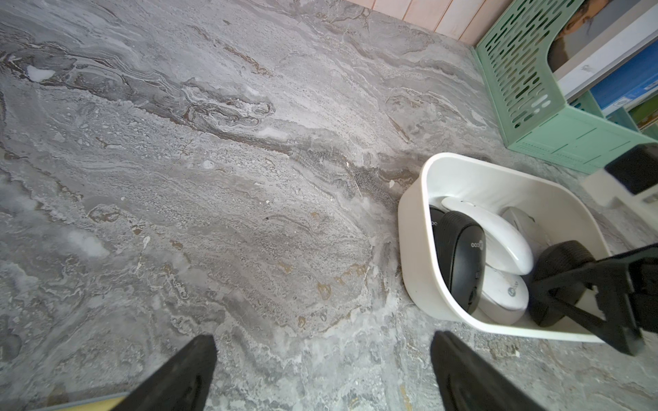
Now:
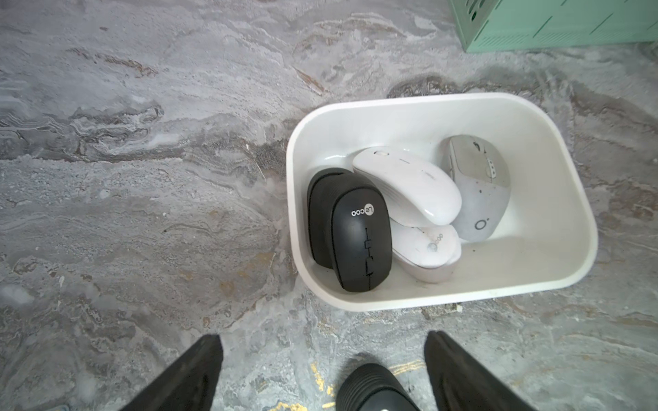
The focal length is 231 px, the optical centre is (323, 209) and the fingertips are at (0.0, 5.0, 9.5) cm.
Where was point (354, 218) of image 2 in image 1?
[468, 249]
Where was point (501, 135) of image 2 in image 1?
[546, 216]
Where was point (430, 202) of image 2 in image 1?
[517, 253]
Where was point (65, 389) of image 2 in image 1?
[129, 372]
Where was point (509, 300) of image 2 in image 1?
[551, 353]
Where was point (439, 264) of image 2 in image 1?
[516, 308]
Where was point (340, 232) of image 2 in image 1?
[457, 258]
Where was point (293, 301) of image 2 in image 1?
[385, 317]
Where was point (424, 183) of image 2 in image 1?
[512, 236]
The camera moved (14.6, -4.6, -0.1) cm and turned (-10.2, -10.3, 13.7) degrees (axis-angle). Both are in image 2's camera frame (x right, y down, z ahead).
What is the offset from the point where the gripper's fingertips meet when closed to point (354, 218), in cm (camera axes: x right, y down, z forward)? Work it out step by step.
Same point in image 1: (468, 249)
Lens distortion: small
With the camera's turn undone = (468, 249) rotated by (10.2, 10.3, -13.7) degrees = (535, 165)
Shift in x = 535 − 354 = 181 px
Pixels from centre = 535 − 323 = 212 px
Depth = (focal length × move right − pixels from centre × move ahead) ÷ shift = (231 × 14.6 − 212 × (-0.1)) ÷ 181 = (3372.6 − (-21.2)) ÷ 181 = 3393.8 ÷ 181 = 18.8 cm
Right of the camera = (x − centre x) × depth ÷ focal length = (354 − 323) × 18.8 ÷ 231 = 2.5 cm
Down from the camera = (y − centre y) × depth ÷ focal length = (218 − 209) × 18.8 ÷ 231 = 0.7 cm
Offset = (right, down, depth) − fingertips = (2.5, 0.7, 18.8) − (0.0, 5.0, 9.5) = (2.5, -4.3, 9.3) cm
Would closing now pinch that exact spot? no
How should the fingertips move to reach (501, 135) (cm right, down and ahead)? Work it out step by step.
Same point in image 1: (546, 216)
Lens distortion: small
With the camera's turn undone = (546, 216) rotated by (10.2, 10.3, -13.7) degrees = (643, 98)
Shift in x = 643 − 501 = 142 px
Pixels from centre = 643 − 323 = 320 px
Depth = (focal length × move right − pixels from centre × move ahead) ÷ shift = (231 × 14.6 − 320 × (-0.1)) ÷ 142 = (3372.6 − (-32)) ÷ 142 = 3404.6 ÷ 142 = 24.0 cm
Right of the camera ≈ 18.6 cm
Down from the camera ≈ -7.3 cm
Offset = (right, down, depth) − fingertips = (18.6, -7.3, 24.0) − (0.0, 5.0, 9.5) = (18.6, -12.3, 14.5) cm
Would closing now pinch that exact spot? no
